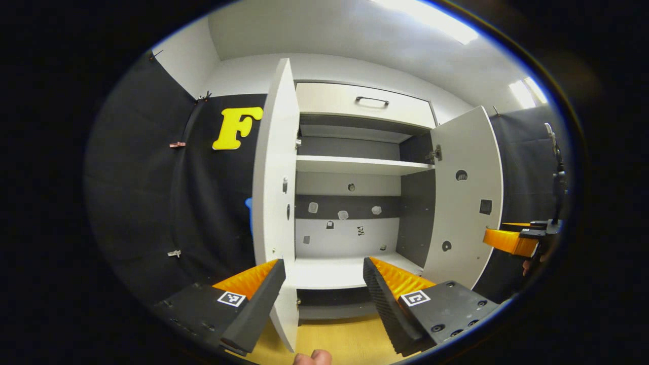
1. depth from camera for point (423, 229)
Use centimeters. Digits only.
53.5
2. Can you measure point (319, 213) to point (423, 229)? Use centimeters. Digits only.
46.6
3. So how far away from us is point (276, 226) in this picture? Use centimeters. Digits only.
24.0
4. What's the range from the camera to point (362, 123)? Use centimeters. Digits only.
52.3
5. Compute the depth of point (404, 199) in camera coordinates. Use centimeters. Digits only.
71.7
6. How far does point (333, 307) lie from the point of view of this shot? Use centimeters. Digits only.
48.0
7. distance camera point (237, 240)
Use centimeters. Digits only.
74.7
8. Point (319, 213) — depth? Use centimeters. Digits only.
73.3
